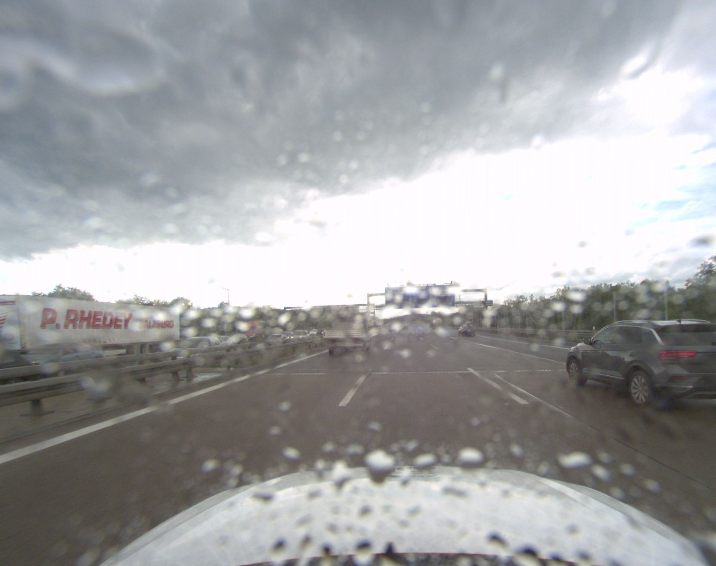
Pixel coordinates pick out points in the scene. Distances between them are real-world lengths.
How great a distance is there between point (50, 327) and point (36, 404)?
1928 cm

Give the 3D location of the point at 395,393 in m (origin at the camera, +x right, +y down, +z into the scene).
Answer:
(0.84, 2.34, 7.86)

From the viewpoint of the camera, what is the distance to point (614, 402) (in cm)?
622

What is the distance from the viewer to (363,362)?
14.9 meters

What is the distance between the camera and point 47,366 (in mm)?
7284

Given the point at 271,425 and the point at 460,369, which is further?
the point at 460,369

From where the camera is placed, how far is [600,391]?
732 cm

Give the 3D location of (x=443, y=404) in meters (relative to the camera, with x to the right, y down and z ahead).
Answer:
(1.57, 2.17, 6.52)

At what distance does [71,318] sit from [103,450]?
2342 centimetres

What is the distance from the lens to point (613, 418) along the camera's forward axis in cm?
523

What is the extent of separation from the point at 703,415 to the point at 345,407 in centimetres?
553

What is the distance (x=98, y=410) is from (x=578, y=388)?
9.52 meters

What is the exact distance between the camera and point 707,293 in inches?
2060

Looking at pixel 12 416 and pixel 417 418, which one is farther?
pixel 12 416

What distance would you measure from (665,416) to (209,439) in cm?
670

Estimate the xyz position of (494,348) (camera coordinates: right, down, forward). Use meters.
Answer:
(8.35, 3.89, 21.81)

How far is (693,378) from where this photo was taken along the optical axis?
16.1 feet

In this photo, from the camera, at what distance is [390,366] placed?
1336 cm

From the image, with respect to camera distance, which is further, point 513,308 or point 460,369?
point 513,308

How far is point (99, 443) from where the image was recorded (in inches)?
210

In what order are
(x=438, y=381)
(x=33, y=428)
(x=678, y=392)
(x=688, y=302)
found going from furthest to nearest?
(x=688, y=302) → (x=438, y=381) → (x=33, y=428) → (x=678, y=392)

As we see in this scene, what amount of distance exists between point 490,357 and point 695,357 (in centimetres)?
1152

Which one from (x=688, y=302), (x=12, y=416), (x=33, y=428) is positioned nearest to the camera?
(x=33, y=428)
